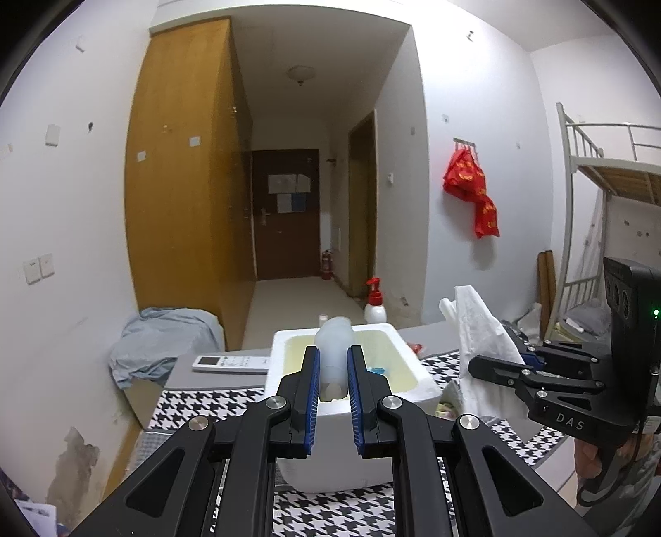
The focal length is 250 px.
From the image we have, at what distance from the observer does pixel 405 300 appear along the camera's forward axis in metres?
1.826

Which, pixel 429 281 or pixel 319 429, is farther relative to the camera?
pixel 429 281

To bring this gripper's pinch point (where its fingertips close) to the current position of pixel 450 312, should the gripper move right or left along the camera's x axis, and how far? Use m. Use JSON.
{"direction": "right", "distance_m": 0.106}

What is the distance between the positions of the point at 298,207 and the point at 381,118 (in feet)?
7.217

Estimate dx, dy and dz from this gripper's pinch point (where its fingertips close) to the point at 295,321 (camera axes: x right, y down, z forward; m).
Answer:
(-0.376, 0.303, 2.411)

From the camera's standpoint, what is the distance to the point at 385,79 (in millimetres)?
1586

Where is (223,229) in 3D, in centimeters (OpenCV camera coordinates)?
(-75.5, -40.0, 161.6)

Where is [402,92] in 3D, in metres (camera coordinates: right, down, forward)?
(0.516, -1.434, 1.413)

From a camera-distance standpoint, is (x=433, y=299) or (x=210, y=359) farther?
(x=433, y=299)

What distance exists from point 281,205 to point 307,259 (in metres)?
0.946

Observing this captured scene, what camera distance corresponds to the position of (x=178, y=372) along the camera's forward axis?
488 mm

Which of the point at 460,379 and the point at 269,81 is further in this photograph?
the point at 269,81

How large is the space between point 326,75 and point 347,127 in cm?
77.3

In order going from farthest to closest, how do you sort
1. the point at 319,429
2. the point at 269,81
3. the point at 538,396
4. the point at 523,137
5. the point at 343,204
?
the point at 343,204 → the point at 269,81 → the point at 523,137 → the point at 319,429 → the point at 538,396

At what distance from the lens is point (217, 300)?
4.581 feet

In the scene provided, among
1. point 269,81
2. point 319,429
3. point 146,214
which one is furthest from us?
point 269,81

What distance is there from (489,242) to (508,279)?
43.1 centimetres

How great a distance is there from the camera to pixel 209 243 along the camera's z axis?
1293 mm

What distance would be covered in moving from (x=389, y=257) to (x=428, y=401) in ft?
6.233

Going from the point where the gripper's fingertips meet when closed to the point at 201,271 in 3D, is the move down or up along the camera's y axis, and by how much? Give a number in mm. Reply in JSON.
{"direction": "up", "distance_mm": 130}

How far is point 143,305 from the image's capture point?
4.222 ft

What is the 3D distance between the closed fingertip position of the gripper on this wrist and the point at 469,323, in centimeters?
12.6

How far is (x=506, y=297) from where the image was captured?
5.849 ft

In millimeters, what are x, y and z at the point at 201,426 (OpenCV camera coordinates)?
(-41, 44, 64)

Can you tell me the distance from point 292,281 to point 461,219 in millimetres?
2826

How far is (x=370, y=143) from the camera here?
2290 mm

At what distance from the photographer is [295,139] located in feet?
11.292
